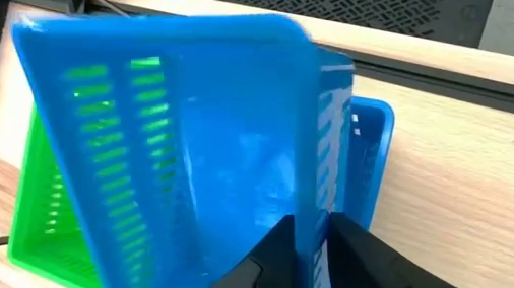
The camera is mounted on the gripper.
Q: The green basket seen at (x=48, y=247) relative to the end effector axis, up/down, as seen from the wrist camera (cm)? Round it.
A: down: 8 cm
Q: In the photo, does the green basket appear to the left of the hand? Yes or no?
A: yes
Q: Give the along-axis distance from the fingertip plane to the green basket. Use cm. Round it.
A: ~11 cm
